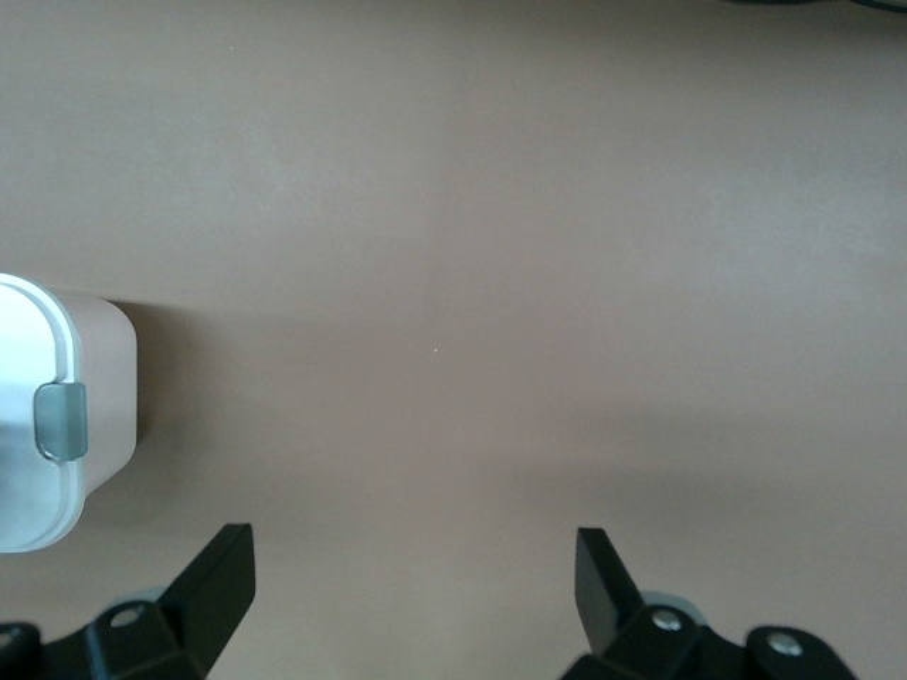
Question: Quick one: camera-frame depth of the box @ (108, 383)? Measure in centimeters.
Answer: 52.8 centimeters

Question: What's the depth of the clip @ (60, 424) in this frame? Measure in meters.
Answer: 0.463 meters

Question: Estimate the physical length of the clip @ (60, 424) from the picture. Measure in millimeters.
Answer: 68 millimeters

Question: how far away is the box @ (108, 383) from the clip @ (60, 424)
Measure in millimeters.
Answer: 72 millimeters

